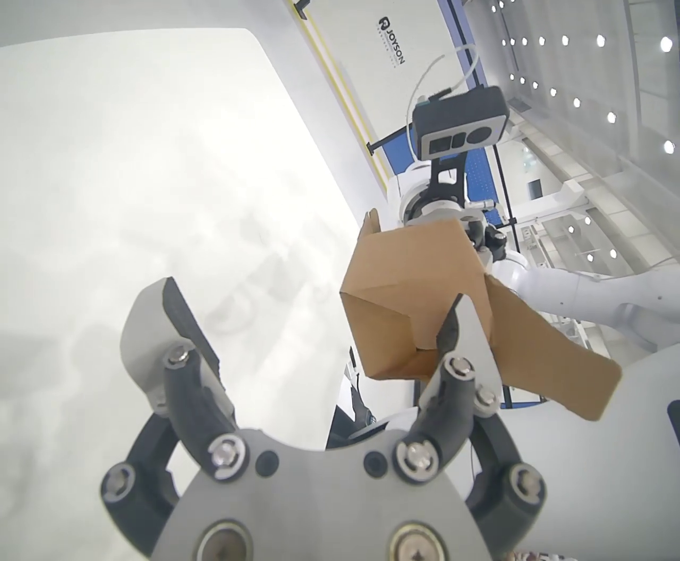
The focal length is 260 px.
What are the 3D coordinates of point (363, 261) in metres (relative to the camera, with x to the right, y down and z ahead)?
(0.027, -0.016, 0.175)

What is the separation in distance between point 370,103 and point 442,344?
311.2cm

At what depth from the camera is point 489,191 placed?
2.64 meters

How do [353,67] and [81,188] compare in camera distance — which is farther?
[353,67]

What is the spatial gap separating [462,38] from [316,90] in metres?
1.29

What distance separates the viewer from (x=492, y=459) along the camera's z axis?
0.222ft

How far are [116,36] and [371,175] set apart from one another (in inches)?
111.65

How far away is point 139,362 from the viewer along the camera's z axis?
78 millimetres

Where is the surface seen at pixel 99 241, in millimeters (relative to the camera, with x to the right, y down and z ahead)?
(-206, -39, 222)

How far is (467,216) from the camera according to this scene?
233mm

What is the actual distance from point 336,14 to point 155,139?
2.96m

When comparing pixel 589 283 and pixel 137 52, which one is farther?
pixel 589 283

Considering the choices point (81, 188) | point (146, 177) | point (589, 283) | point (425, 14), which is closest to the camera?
point (81, 188)

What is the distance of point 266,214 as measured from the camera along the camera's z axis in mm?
417

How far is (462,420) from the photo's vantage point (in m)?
0.07

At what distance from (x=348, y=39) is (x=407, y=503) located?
3.21 metres

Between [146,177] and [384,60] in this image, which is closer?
[146,177]

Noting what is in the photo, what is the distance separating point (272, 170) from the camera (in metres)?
0.45

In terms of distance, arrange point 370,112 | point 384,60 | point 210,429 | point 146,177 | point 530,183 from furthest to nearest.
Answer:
point 530,183 > point 370,112 > point 384,60 > point 146,177 > point 210,429

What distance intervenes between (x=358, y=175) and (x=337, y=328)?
2296 mm

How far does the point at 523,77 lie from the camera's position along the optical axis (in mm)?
4643

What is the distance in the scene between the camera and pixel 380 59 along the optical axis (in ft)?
7.44

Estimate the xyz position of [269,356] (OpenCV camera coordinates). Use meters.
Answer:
(-0.079, 0.103, 0.364)
